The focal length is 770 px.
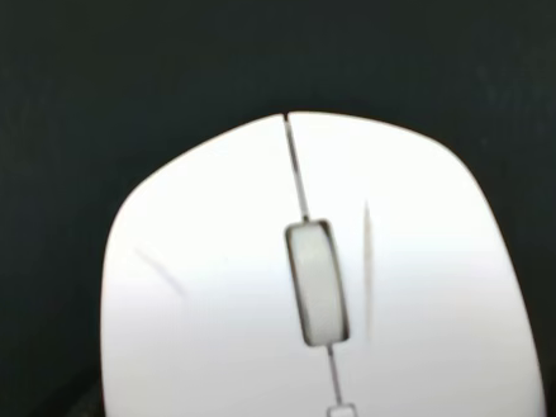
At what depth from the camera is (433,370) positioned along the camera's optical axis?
0.309ft

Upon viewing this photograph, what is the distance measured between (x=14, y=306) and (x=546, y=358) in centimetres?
7.9

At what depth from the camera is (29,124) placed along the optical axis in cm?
10.2

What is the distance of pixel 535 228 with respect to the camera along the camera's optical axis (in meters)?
0.12

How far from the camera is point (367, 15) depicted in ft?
0.34

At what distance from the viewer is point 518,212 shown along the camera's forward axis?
0.375ft

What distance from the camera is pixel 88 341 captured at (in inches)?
4.29

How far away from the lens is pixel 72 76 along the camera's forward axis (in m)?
0.10

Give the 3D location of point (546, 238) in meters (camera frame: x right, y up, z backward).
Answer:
(0.041, -0.005, -0.116)

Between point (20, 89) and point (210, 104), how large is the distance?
24 millimetres

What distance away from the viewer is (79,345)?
109 millimetres

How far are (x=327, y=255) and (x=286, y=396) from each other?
18mm

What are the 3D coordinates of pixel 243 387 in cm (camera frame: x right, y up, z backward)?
(-0.4, -2.2, -9.4)

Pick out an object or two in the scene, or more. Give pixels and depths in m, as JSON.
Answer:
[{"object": "mouse", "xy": [317, 322], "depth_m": 0.095}]
